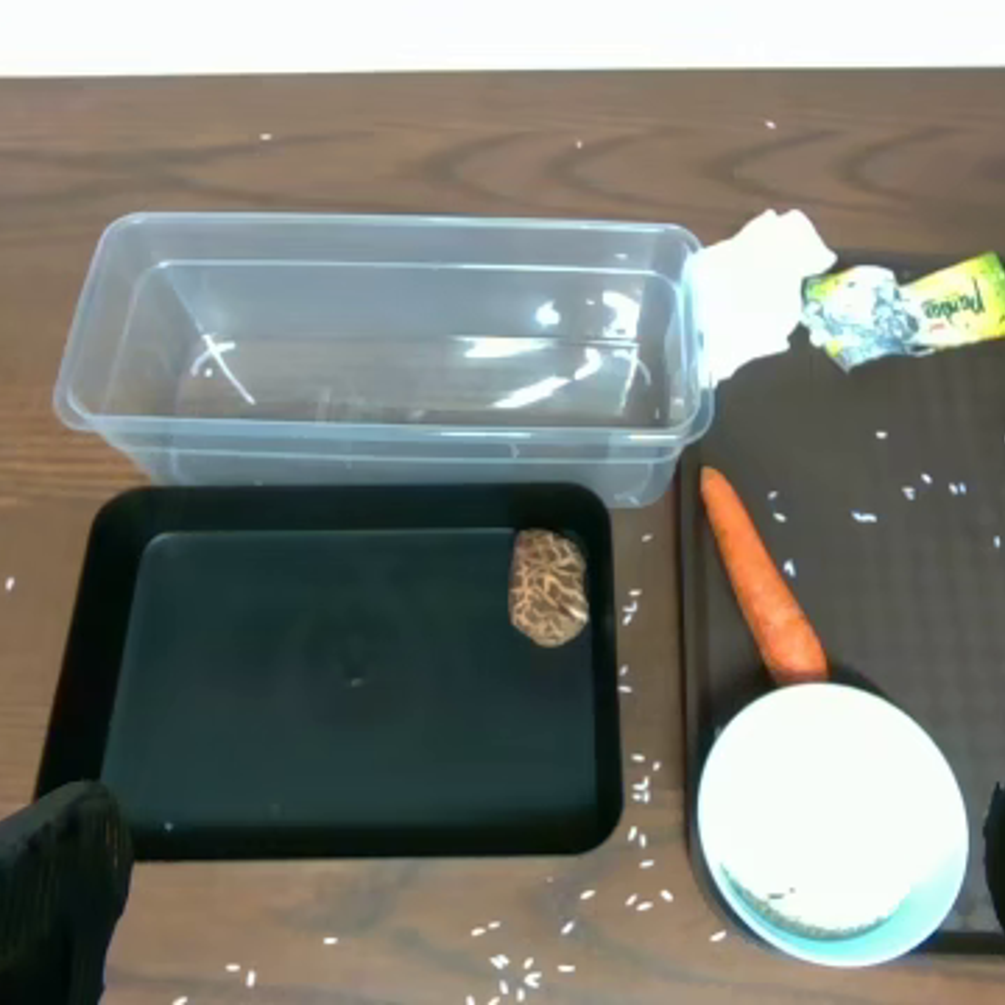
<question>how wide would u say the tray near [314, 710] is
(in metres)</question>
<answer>0.187 m</answer>
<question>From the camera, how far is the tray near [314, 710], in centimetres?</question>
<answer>46.8 cm</answer>
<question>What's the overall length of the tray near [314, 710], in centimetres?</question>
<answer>27.5 cm</answer>
